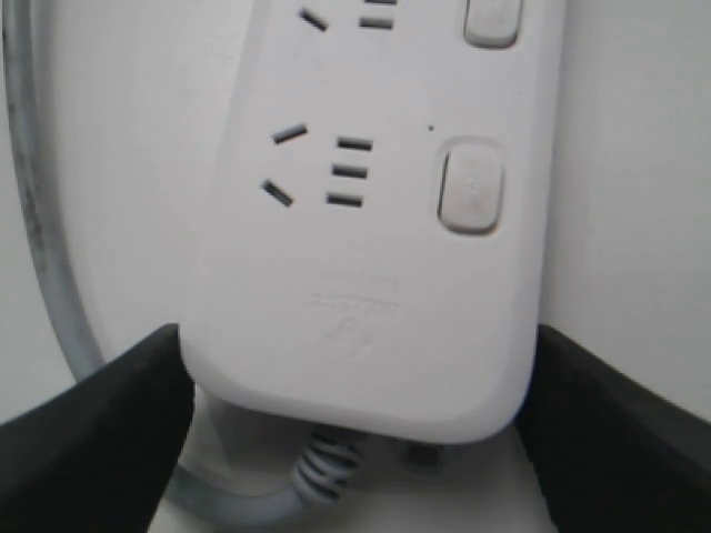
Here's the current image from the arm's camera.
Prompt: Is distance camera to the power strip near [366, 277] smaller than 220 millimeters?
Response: yes

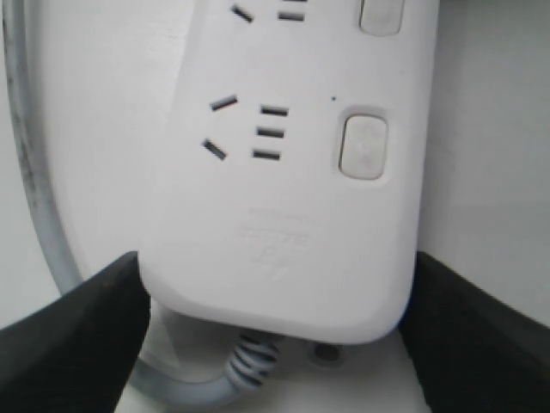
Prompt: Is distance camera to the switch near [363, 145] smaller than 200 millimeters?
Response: yes

